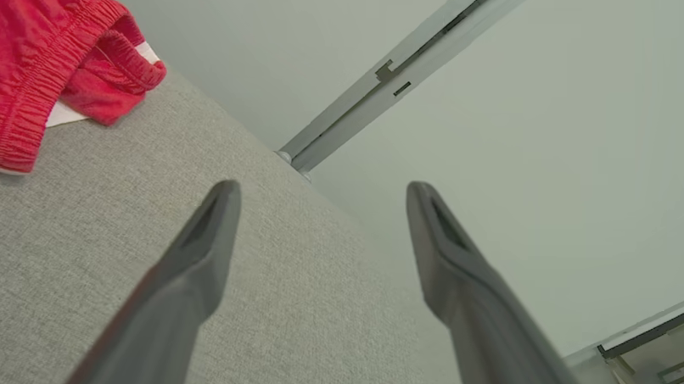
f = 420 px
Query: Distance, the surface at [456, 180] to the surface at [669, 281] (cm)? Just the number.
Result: 65.8
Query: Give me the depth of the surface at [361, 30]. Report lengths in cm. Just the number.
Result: 66.5
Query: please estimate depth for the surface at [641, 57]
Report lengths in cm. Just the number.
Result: 72.1
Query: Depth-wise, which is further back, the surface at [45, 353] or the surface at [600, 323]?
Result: surface at [600, 323]
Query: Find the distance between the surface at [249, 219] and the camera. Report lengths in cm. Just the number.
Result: 33.9
